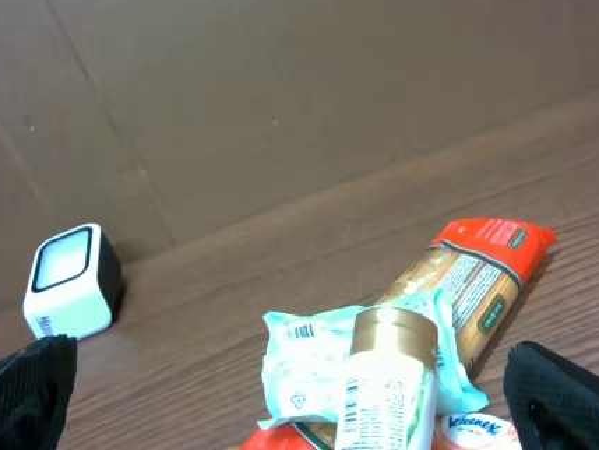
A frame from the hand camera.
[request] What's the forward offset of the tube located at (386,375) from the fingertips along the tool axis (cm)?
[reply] Something like 9.3cm.
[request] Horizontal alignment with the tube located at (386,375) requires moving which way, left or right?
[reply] Right, judging by the image.
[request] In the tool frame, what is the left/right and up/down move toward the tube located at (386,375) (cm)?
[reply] Go 4.6cm to the right and 10.0cm down.
